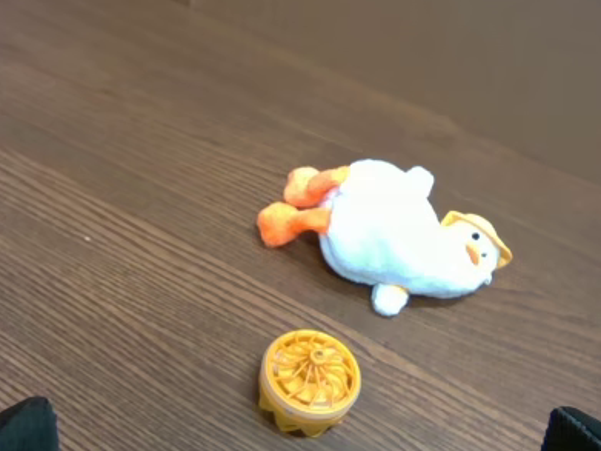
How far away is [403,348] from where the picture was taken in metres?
0.308

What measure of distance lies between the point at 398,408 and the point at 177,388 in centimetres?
12.1

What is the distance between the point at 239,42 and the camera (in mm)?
614

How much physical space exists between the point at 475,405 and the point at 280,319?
0.414ft

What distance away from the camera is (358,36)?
0.590 m

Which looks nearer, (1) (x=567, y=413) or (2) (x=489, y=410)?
(1) (x=567, y=413)

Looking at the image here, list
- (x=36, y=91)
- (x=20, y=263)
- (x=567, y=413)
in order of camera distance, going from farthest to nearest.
(x=36, y=91), (x=20, y=263), (x=567, y=413)

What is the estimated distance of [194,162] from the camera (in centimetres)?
40.5

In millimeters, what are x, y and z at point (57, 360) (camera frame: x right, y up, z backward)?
(-121, -68, -246)

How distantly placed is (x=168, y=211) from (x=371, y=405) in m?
0.189

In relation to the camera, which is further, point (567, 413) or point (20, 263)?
point (20, 263)

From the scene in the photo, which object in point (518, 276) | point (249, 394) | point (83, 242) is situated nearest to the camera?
point (249, 394)

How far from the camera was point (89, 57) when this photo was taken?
0.494 m

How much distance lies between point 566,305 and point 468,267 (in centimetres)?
11.3

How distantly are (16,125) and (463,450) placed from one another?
1.258 ft

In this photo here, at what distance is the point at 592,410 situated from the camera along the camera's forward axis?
1.007 ft

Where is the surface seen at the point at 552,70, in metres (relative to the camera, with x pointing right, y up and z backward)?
(0.264, 0.162, -0.526)

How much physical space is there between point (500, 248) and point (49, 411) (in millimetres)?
318

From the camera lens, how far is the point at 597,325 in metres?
0.372

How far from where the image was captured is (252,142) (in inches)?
17.68

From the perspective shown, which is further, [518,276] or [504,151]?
[504,151]

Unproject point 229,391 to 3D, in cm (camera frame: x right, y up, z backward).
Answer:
(-3.7, -8.7, -25.7)

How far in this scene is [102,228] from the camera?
32.4 centimetres
